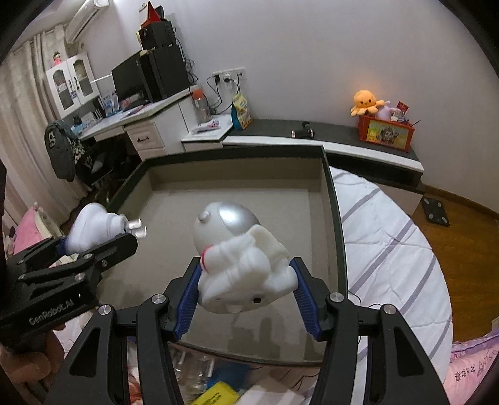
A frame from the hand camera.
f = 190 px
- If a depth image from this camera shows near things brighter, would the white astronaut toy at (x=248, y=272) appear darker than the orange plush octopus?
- No.
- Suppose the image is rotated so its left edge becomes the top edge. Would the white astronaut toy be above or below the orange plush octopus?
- Above.
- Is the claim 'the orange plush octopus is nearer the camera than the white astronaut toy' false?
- Yes.
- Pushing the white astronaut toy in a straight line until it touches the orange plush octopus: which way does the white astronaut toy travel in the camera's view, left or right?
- Right.
